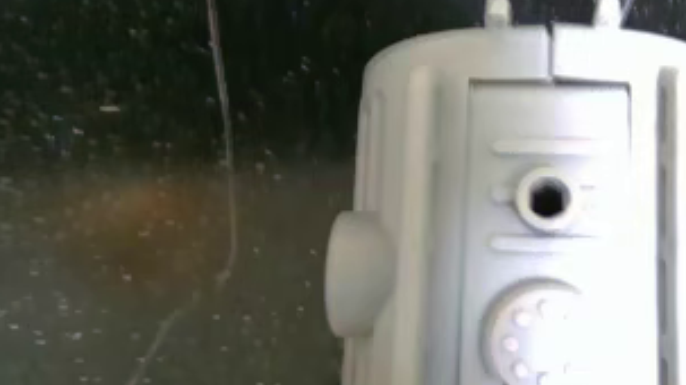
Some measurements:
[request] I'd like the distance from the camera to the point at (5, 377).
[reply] Somewhere near 16.3 cm.
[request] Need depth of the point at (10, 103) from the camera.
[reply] Looks like 18.0 cm.
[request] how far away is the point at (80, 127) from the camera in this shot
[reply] 17.5 cm from the camera.
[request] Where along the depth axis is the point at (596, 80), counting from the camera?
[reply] Depth: 7.9 cm.
